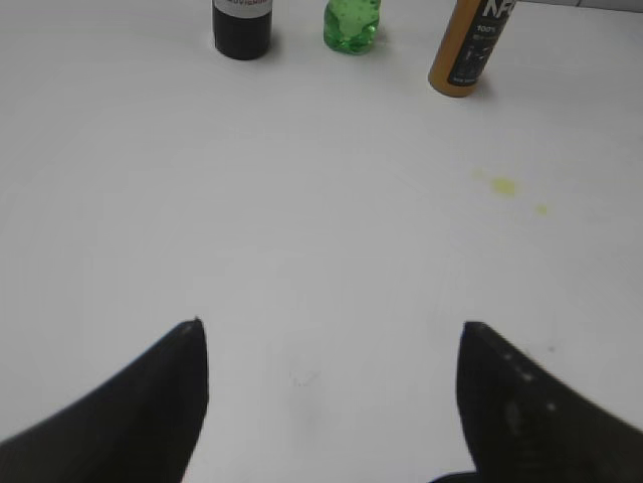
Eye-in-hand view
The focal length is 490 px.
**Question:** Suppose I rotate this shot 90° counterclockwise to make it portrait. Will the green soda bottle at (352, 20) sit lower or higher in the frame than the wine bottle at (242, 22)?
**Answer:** higher

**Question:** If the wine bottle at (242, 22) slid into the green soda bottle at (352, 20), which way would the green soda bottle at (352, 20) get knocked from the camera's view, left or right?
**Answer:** right

